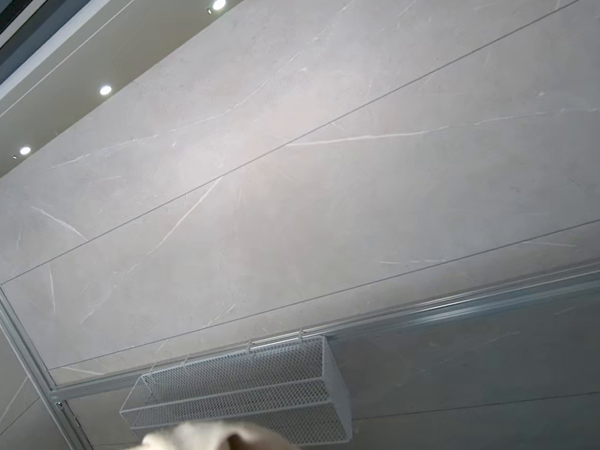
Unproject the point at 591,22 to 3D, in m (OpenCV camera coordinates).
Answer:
(0.301, -0.202, 0.506)

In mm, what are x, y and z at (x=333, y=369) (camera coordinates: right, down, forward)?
(52, 234, 630)

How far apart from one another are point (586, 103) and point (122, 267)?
28.82 inches

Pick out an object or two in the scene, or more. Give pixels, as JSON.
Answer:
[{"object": "white wire-mesh shelf", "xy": [242, 395]}]

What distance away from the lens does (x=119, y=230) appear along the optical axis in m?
0.653

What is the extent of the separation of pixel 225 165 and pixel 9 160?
1.412ft

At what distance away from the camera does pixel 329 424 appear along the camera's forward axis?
58.6 centimetres

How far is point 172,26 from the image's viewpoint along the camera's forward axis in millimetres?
481

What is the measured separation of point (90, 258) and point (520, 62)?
0.752 m

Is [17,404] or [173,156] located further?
[17,404]

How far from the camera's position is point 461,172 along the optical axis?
1.854 ft

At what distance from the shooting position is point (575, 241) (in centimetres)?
57.4

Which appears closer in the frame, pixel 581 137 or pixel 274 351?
pixel 581 137

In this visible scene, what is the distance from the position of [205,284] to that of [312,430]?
0.998 ft

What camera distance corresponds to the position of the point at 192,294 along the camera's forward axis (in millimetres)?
674

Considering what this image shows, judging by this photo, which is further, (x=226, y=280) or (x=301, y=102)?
(x=226, y=280)

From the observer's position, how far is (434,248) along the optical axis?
0.597m

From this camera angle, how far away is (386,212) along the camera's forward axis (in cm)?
59.1
